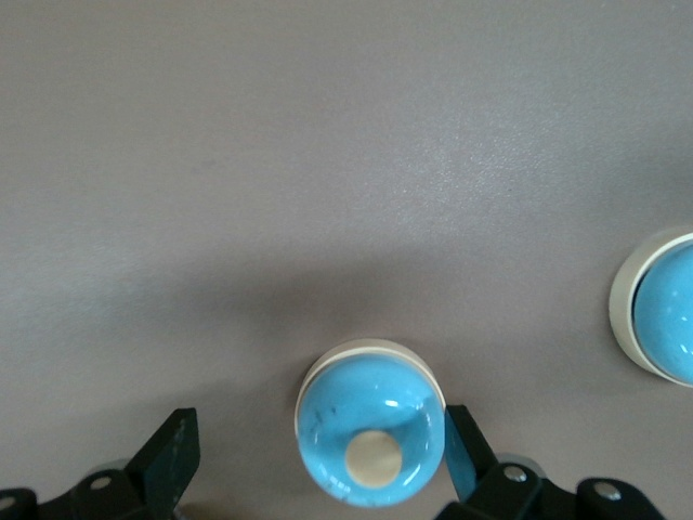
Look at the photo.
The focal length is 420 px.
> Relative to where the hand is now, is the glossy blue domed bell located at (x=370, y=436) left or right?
right
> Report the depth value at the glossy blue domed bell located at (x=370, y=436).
147 mm
